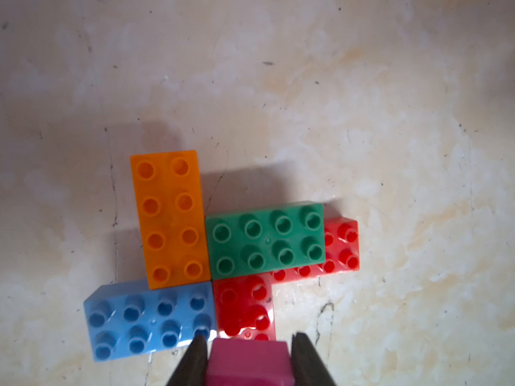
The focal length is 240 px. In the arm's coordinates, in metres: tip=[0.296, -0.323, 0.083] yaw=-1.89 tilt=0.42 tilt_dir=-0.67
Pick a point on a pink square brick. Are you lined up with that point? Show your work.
Pink square brick: pixel (249, 375)
Where the gripper would land: (247, 348)
Gap right in the picture ≈ -0.002 m
Gap up in the picture ≈ 0.002 m
Picture right, in the arm's axes = (cos(yaw), sin(yaw)) = (cos(-1.89), sin(-1.89)) = (-0.314, -0.949)
Picture up, in the arm's axes = (-sin(yaw), cos(yaw)) = (0.949, -0.314)
Move = gap right × picture right + gap up × picture up = -0.002 × (-0.314, -0.949) + 0.002 × (0.949, -0.314) = (0.003, 0.001) m
Goal = tip + move = (0.296, -0.323) + (0.003, 0.001) = (0.299, -0.322) m
Length of the move = √(0.003² + 0.001²) = 0.003 m
Lined up (within 0.02 m)? 0.003 < 0.02, so yes
